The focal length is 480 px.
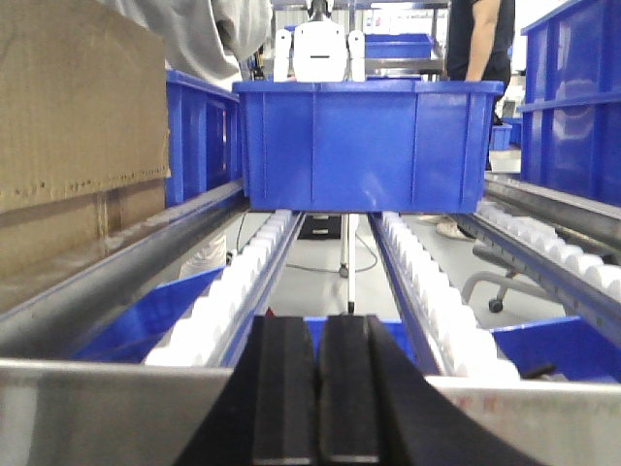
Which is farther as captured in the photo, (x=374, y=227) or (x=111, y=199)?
(x=374, y=227)

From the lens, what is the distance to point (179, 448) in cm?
17.2

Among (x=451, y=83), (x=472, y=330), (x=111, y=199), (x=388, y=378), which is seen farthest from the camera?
(x=451, y=83)

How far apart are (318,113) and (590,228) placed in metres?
0.371

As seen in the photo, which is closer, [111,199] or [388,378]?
[388,378]

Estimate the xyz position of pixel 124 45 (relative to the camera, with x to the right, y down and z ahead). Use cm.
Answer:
(-16.9, -15.8, 44.6)

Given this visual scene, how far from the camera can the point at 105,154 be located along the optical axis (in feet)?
1.274

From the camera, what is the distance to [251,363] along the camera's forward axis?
0.094 meters

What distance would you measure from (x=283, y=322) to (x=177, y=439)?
0.095m

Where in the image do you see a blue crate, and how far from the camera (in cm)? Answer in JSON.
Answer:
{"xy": [373, 146], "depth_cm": 63.6}

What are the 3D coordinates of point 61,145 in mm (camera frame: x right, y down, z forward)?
(-169, -49, 332)

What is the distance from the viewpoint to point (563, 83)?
2.405ft

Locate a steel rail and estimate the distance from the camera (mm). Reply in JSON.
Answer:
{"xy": [96, 407], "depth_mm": 174}

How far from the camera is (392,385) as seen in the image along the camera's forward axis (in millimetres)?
85

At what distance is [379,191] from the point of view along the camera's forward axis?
66.4cm

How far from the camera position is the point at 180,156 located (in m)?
0.579

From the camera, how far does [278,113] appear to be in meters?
0.642

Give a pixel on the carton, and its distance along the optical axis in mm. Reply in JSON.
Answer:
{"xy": [79, 106], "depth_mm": 359}

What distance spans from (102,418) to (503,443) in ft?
0.495
